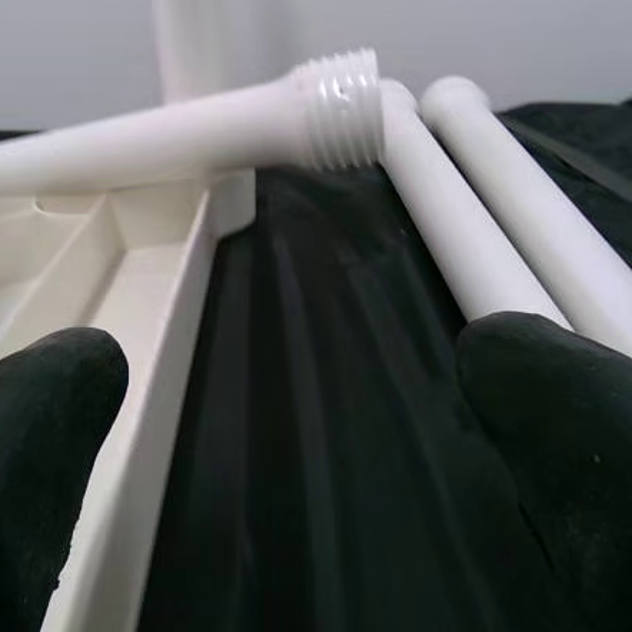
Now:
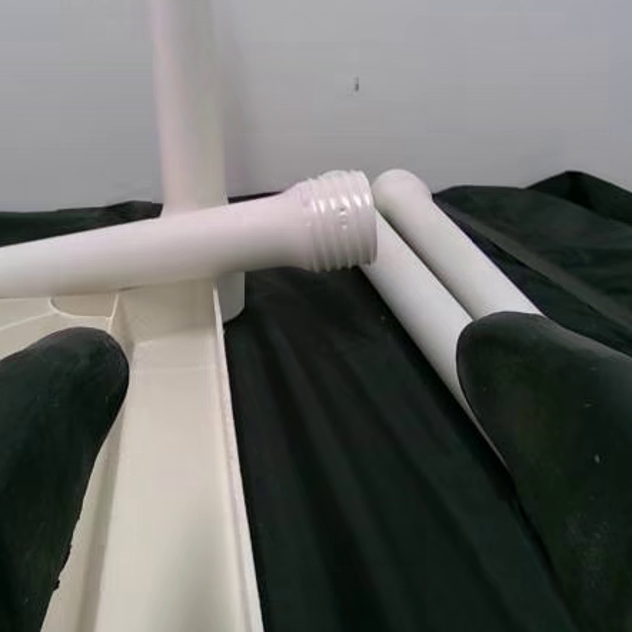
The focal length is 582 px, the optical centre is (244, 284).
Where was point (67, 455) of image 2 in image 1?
on the gripper
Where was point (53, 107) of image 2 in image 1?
[84, 18]
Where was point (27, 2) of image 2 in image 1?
out of view
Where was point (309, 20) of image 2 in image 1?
out of view
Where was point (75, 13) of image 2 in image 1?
out of view
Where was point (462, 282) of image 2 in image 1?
[500, 191]
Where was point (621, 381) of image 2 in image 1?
on the gripper
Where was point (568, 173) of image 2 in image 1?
out of view
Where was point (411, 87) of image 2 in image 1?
out of view
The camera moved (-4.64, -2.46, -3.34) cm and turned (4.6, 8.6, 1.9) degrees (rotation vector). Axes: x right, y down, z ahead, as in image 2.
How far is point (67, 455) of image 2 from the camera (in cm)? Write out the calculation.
In image 1: it moves with the camera, so can't triangulate
Estimated depth ≈ 7.7 cm
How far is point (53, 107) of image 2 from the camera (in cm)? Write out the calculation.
In image 1: (84, 18)
Lens distortion: small
With the camera's turn undone = (84, 18) rotated by (-4.6, -8.6, -1.9) degrees = (-16, 67)
Shift in x = -16 - 53 = -69 px
Pixels from centre = -16 - 244 = -260 px
Depth = (focal length × move right - pixels from centre × move ahead) / shift = (582 × (-4.64) - (-260) × (-3.34)) / (-69) = (-2700.48 - 868.4) / (-69) = -3568.88 / (-69) = 51.7 cm
